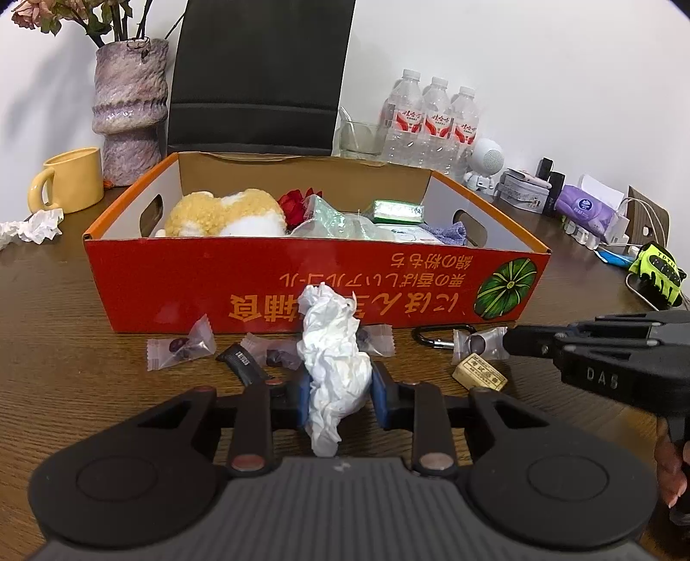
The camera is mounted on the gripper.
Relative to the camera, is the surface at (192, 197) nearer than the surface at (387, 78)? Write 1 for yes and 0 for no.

1

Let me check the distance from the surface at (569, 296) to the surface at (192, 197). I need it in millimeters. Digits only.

422

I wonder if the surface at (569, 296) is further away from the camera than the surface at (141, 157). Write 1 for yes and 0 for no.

0

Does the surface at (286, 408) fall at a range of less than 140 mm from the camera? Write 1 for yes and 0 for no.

1

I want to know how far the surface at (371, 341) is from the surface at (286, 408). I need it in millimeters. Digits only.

115

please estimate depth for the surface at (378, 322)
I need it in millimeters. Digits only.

218

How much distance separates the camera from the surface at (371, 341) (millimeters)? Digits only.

203

